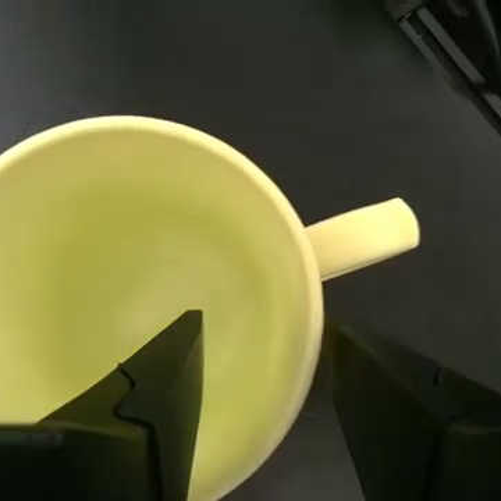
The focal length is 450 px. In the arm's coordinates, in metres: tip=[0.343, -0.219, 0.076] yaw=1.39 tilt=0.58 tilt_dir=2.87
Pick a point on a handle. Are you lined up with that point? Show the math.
Handle: at (365, 235)
Spot straight below the gripper: (266, 333)
Gap right in the picture ≈ 0.027 m
Gap up in the picture ≈ 0.025 m
Picture right, in the arm's axes = (cos(yaw), sin(yaw)) = (cos(1.39), sin(1.39)) = (0.180, 0.984)
Picture up, in the arm's axes = (-sin(yaw), cos(yaw)) = (-0.984, 0.180)
Move = gap right · picture right + gap up · picture up = 0.027 · (0.180, 0.984) + 0.025 · (-0.984, 0.180) = (-0.020, 0.031) m
Goal = tip + move = (0.343, -0.219) + (-0.020, 0.031) = (0.323, -0.188) m
Length of the move = √((-0.020)² + 0.031²) = 0.037 m
Lined up (within 0.02 m)? 0.037 ≥ 0.02, so no
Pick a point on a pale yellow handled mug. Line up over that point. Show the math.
Pale yellow handled mug: at (120, 227)
Spot straight below the gripper: (266, 333)
Gap right in the picture ≈ -0.041 m
Gap up in the picture ≈ 0.033 m
Picture right, in the arm's axes = (cos(yaw), sin(yaw)) = (cos(1.39), sin(1.39)) = (0.180, 0.984)
Picture up, in the arm's axes = (-sin(yaw), cos(yaw)) = (-0.984, 0.180)
Move = gap right · picture right + gap up · picture up = -0.041 · (0.180, 0.984) + 0.033 · (-0.984, 0.180) = (-0.040, -0.034) m
Goal = tip + move = (0.343, -0.219) + (-0.040, -0.034) = (0.303, -0.253) m
Length of the move = √((-0.040)² + (-0.034)²) = 0.052 m
Lined up to begin with (within 0.02 m)? 0.052 ≥ 0.02, so no
